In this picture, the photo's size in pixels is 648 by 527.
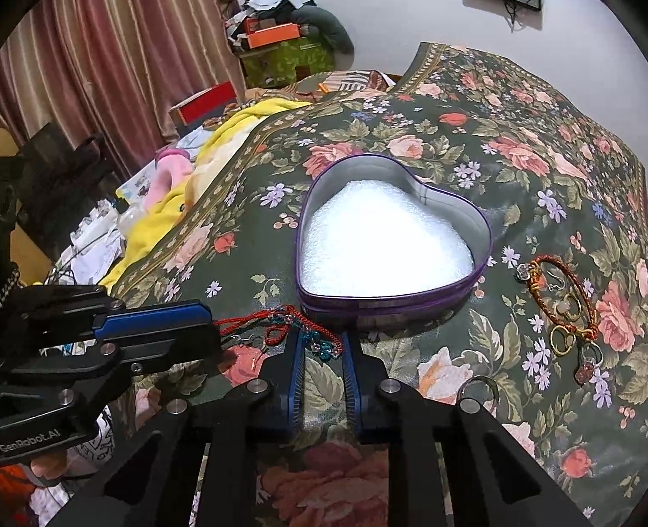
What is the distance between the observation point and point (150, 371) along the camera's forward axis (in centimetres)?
7.8

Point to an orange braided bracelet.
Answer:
(576, 281)

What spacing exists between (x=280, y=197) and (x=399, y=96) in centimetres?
22.4

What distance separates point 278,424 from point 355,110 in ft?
0.971

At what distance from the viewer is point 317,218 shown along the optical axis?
0.139 m

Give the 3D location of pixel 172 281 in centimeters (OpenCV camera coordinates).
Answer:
(-11.5, 1.3, 17.4)

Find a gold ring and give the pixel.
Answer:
[561,340]

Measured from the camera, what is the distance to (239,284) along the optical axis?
14.0cm

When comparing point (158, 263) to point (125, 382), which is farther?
point (158, 263)

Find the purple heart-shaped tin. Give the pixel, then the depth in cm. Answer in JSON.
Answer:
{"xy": [369, 310], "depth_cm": 10.6}

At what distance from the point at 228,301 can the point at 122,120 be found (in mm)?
1634

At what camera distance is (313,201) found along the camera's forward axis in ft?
0.457

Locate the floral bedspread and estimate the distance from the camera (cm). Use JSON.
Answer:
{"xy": [517, 154], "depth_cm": 16.6}

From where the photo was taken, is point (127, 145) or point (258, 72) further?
point (258, 72)

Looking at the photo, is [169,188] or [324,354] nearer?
[324,354]

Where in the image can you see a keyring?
[479, 384]

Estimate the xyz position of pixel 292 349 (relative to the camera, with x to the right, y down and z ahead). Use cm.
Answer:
(-1.3, 3.4, 10.0)

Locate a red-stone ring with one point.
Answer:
[589,357]

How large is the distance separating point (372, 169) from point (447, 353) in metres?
0.112

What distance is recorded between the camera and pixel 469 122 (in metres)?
0.200

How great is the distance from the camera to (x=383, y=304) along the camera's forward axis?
10.3 centimetres

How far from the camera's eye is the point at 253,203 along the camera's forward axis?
182 millimetres

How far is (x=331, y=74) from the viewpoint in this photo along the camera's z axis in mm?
904
